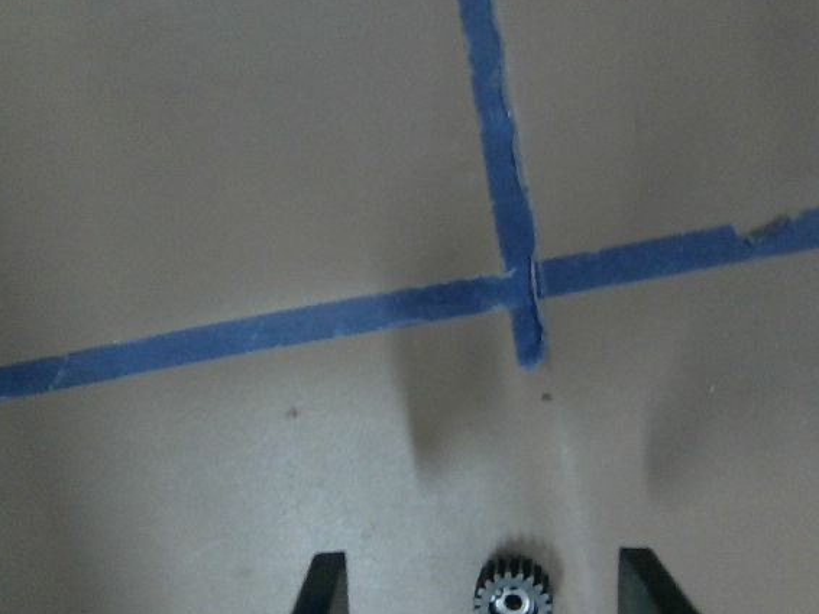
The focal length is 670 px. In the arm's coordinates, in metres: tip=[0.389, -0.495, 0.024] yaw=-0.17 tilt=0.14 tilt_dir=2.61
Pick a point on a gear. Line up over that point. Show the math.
Gear: at (512, 600)
Going straight down, the gripper lands at: (487, 535)
Gap right in the image ≈ 0.007 m
Gap up in the image ≈ -0.018 m
Image right, in the arm's axes = (cos(yaw), sin(yaw)) = (cos(-0.17), sin(-0.17)) = (0.986, -0.169)
Image up, in the arm's axes = (-sin(yaw), cos(yaw)) = (0.169, 0.986)
Move = gap right · image right + gap up · image up = 0.007 · (0.986, -0.169) + (-0.018) · (0.169, 0.986) = (0.004, -0.019) m
Goal = tip + move = (0.389, -0.495) + (0.004, -0.019) = (0.393, -0.514) m
Length of the move = √(0.004² + (-0.019)²) = 0.019 m
Lined up before moving (within 0.02 m)? 0.019 < 0.02, so yes
